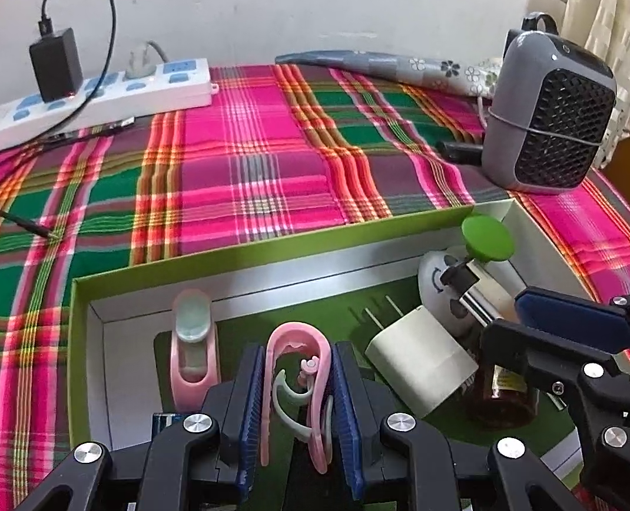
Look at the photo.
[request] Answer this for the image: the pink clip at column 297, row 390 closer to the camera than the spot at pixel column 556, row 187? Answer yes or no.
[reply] yes
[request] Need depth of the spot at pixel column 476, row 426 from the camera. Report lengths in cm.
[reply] around 13.9 centimeters
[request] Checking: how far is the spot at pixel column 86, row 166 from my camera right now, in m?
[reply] around 0.232 meters
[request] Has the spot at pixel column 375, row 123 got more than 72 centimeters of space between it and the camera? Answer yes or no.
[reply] no
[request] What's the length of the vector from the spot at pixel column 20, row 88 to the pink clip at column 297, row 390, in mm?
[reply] around 587 millimeters
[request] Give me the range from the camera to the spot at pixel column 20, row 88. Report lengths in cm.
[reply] around 37.1 centimeters
